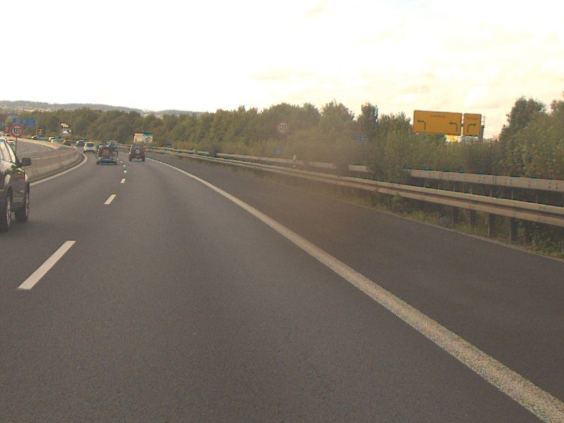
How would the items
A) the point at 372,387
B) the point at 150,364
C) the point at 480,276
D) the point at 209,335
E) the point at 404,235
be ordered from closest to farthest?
the point at 372,387, the point at 150,364, the point at 209,335, the point at 480,276, the point at 404,235

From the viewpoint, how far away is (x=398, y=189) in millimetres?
29522

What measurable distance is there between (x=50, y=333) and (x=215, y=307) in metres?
2.07

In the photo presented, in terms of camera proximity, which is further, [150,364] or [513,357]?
[513,357]

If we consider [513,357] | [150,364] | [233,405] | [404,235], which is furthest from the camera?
[404,235]

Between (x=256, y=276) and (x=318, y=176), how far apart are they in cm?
3058

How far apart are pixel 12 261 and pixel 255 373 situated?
740 centimetres

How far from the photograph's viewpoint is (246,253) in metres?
15.8

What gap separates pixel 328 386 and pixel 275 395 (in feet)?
1.49

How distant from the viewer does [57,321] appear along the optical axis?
30.1 ft

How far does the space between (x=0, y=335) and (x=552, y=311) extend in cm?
554

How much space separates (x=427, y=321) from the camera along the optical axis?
31.8 ft

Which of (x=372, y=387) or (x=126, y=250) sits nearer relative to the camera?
(x=372, y=387)

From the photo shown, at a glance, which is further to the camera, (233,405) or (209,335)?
(209,335)

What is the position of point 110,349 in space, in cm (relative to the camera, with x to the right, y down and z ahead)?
(-132, 102, 798)

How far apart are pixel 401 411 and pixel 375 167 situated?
83.8 ft

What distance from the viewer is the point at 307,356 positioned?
7921 millimetres

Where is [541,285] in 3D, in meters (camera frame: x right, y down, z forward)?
(3.09, 0.83, 12.74)

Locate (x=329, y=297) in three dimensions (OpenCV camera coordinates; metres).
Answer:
(0.50, 0.87, 11.18)

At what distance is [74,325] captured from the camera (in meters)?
9.14

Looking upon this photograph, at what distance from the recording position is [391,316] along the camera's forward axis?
32.7 ft

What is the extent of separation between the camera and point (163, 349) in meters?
8.07

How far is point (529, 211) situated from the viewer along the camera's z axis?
1935cm
